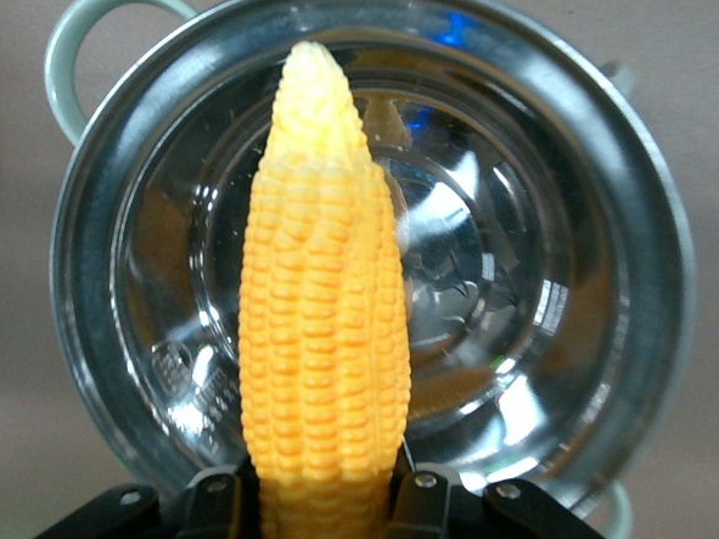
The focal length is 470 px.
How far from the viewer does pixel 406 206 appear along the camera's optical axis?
9.35 inches

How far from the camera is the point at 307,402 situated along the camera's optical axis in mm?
116

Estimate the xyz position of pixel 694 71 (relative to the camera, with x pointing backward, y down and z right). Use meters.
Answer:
(-0.253, -0.109, 0.184)

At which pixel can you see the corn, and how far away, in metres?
(324, 329), 0.115 metres

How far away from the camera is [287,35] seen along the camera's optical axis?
0.496 ft

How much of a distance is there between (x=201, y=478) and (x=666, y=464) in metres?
0.320

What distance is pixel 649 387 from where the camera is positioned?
0.549 ft

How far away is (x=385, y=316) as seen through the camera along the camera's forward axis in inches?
4.78

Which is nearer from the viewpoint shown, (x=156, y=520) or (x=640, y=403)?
(x=156, y=520)

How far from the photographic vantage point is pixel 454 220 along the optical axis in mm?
235

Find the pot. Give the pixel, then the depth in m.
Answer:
(557, 281), 0.208 m

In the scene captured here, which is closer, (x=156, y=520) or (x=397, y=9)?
(x=156, y=520)

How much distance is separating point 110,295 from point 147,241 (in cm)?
2.7

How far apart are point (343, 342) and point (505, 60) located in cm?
10.2

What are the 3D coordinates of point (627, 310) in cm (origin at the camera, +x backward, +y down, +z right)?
(-17.1, 1.5, 9.9)

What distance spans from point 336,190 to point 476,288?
0.146 metres

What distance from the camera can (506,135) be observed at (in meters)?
0.184

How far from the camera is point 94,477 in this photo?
1.179 ft
